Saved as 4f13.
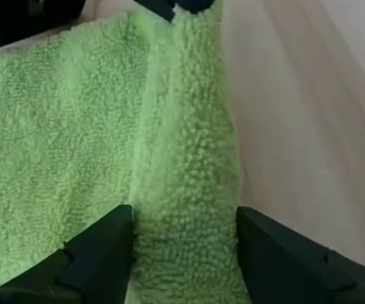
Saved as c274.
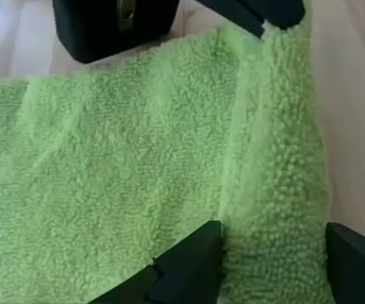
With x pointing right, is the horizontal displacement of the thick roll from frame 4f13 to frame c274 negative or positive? Positive
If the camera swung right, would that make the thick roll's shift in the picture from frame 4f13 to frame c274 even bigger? No
